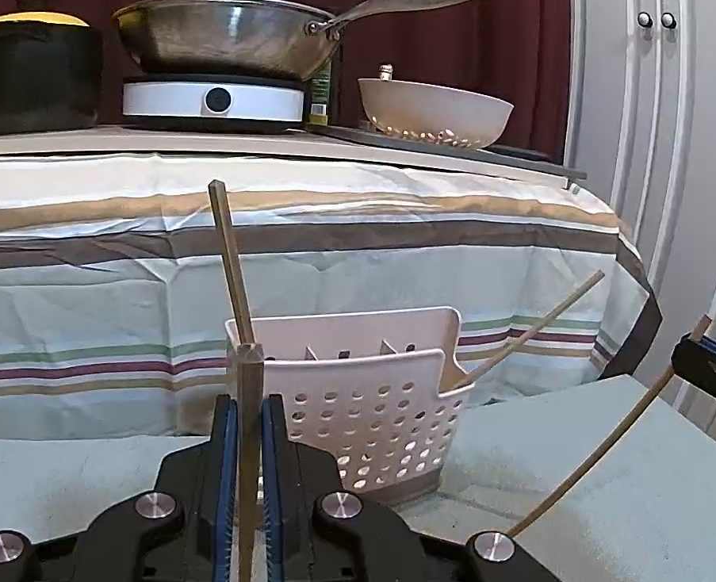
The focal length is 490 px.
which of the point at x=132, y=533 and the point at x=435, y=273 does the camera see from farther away The point at x=435, y=273
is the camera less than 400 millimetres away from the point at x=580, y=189 No
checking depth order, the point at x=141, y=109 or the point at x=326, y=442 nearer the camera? The point at x=326, y=442
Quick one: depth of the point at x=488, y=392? 664 millimetres
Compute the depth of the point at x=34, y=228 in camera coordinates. 381 millimetres
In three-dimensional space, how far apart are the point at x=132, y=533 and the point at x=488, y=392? 646 millimetres
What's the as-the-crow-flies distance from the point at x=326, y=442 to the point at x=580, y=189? 609 millimetres
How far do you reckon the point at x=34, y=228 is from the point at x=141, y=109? 234 millimetres
